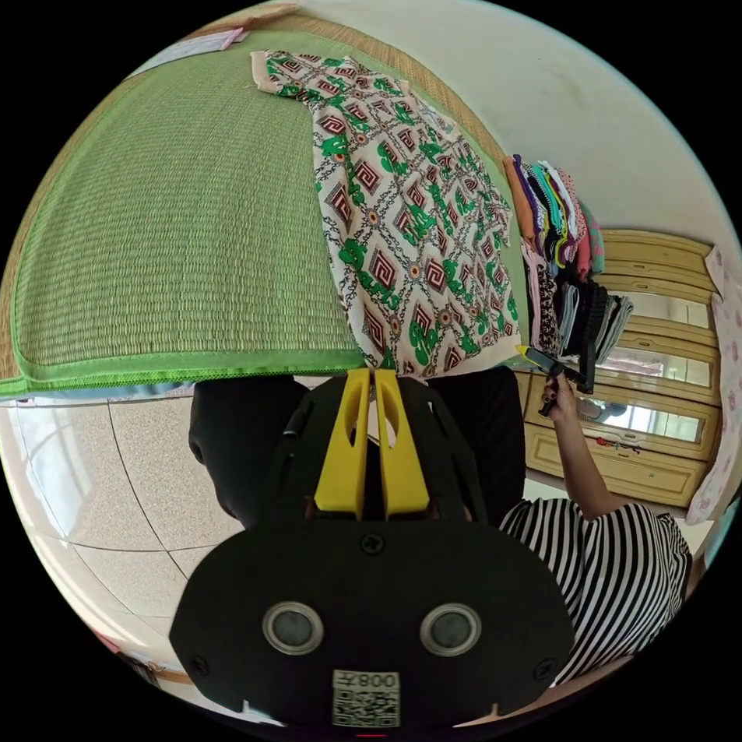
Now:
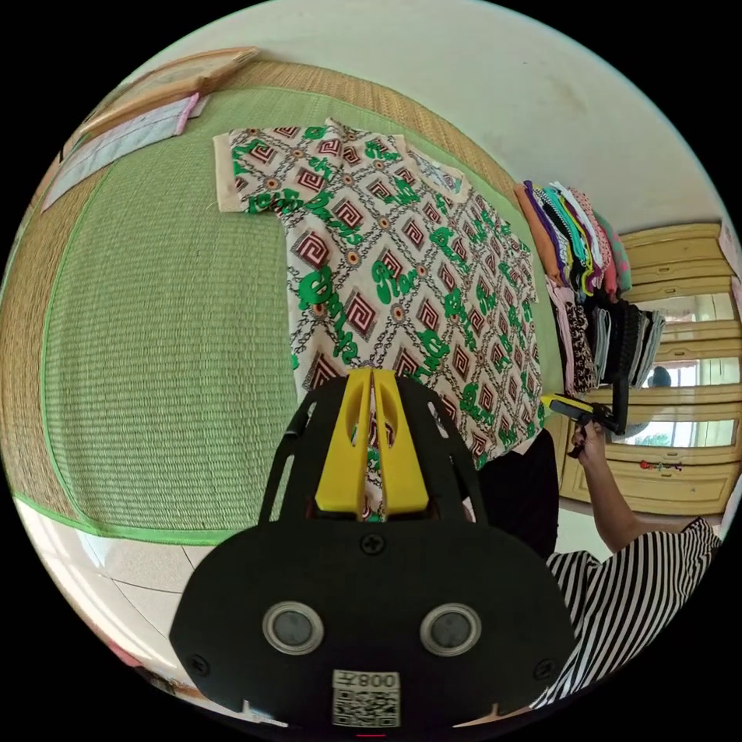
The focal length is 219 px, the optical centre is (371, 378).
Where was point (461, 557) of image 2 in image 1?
on the gripper
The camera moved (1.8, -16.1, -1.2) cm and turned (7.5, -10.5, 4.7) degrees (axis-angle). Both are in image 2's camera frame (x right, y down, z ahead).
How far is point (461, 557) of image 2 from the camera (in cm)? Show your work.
Match in image 1: it moves with the camera, so can't triangulate
Depth by eye ≈ 4.2 cm
